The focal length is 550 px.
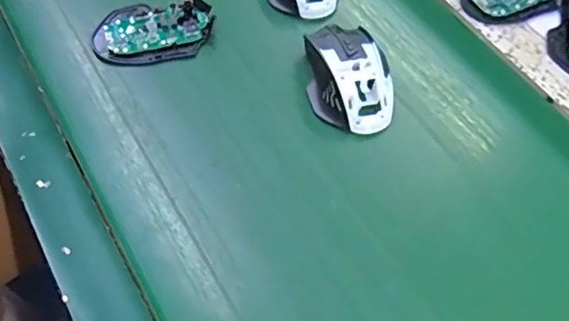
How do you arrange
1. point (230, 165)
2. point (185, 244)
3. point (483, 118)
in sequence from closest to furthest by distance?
point (185, 244) < point (230, 165) < point (483, 118)

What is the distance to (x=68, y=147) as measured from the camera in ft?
1.51

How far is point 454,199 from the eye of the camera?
1.596 ft

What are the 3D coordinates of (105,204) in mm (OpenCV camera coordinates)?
(-145, 35, 433)

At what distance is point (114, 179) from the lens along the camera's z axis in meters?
0.44

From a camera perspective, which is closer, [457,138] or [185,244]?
[185,244]

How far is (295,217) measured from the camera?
1.497ft

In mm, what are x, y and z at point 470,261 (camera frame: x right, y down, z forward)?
(150, 83, 476)

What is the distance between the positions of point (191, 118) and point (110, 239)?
12.9cm

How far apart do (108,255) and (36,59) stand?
0.743ft

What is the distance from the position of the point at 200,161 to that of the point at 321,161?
0.341ft

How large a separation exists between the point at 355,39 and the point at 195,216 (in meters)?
0.22

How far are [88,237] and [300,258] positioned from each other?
0.17m

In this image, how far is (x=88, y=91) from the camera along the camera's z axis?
18.90 inches

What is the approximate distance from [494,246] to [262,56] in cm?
26.1

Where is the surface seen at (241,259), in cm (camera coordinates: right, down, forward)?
(-3.5, 7.6, 42.7)

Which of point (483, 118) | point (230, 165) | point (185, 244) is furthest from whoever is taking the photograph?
point (483, 118)

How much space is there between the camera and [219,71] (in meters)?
0.51

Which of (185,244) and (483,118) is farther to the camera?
(483,118)

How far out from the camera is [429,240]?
478mm

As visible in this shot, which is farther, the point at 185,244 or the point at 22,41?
the point at 22,41

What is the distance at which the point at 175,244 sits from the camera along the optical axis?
0.42m

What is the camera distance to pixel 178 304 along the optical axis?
398 millimetres
